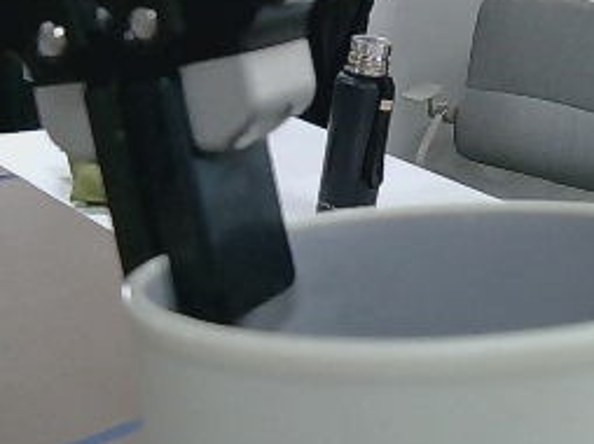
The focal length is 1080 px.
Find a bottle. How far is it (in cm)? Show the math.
Location: (365, 85)
Edges: (331, 120), (386, 128)
Size in pixels = sqrt((386 - 331)^2 + (128 - 120)^2) = 56 px
Real size: about 6.5 cm
Depth = focal length * real size / size in pixels = 1080 * 6.5 / 56 = 125.4 cm
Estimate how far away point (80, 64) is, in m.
0.166
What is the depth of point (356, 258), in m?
0.193
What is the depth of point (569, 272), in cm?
18.5
